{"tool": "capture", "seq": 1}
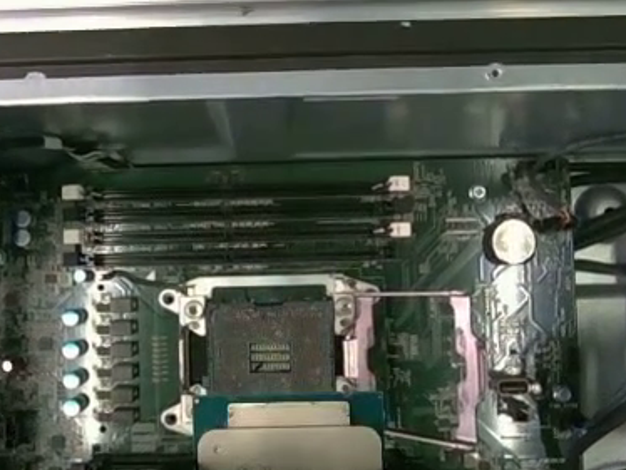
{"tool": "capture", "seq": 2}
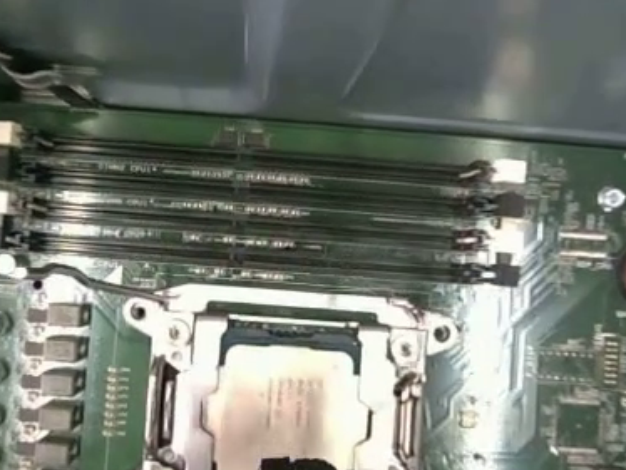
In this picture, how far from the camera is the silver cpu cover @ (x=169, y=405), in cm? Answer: 19.6
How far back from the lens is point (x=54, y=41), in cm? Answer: 15.8
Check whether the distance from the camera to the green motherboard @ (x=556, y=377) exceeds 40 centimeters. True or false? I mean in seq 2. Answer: False
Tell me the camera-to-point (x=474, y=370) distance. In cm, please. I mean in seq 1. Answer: 31.6
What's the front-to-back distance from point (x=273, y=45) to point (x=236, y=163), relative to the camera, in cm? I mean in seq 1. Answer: 14.7
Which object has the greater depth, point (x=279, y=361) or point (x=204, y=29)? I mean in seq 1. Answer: point (x=279, y=361)
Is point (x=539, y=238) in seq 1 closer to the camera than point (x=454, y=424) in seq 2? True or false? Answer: False
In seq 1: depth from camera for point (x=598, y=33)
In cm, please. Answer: 17.1
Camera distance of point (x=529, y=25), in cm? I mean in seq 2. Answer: 13.2
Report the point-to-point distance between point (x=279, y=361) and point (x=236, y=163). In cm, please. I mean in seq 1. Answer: 9.5
